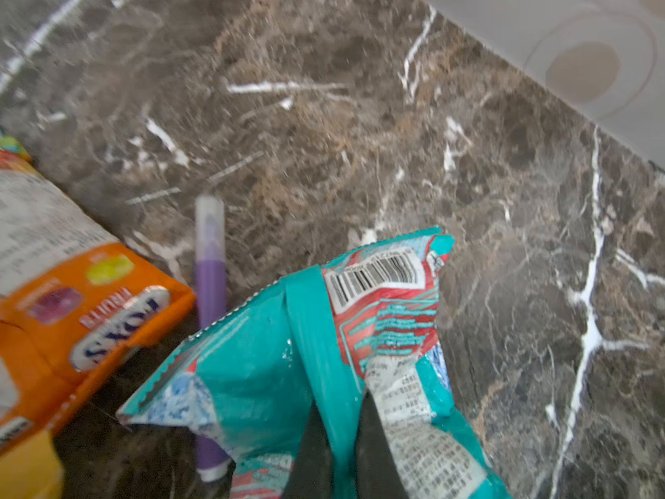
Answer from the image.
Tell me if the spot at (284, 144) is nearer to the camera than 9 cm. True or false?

False.

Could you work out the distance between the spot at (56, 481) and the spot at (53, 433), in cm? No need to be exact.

4 cm.

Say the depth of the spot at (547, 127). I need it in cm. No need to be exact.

22 cm.

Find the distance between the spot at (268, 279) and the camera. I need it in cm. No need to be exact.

17 cm.

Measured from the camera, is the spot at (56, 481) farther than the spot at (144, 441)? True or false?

False.

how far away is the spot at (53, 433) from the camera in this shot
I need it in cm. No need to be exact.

12 cm.

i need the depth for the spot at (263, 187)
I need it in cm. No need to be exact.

18 cm.

